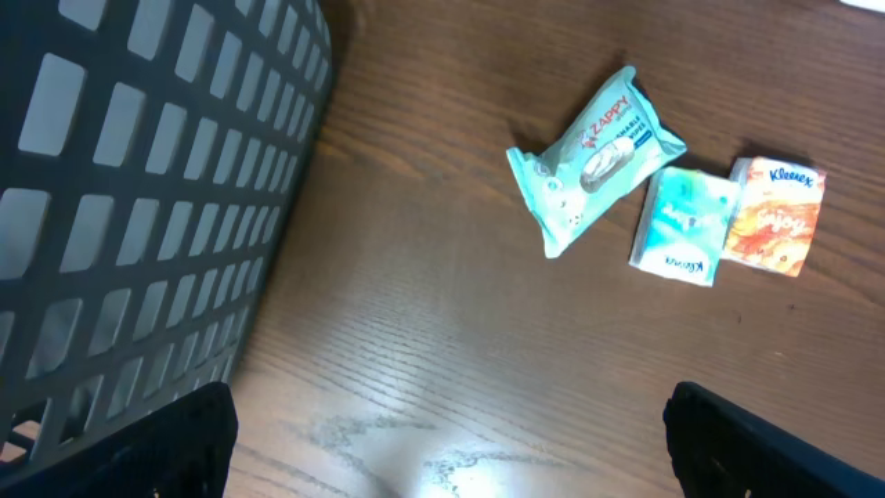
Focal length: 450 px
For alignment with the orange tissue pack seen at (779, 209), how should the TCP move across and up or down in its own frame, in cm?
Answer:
right 22.2; down 3.4
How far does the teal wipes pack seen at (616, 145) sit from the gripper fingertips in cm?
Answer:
25.2
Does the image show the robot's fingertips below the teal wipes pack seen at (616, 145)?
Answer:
yes
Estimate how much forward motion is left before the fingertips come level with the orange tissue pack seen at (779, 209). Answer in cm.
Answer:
20.9
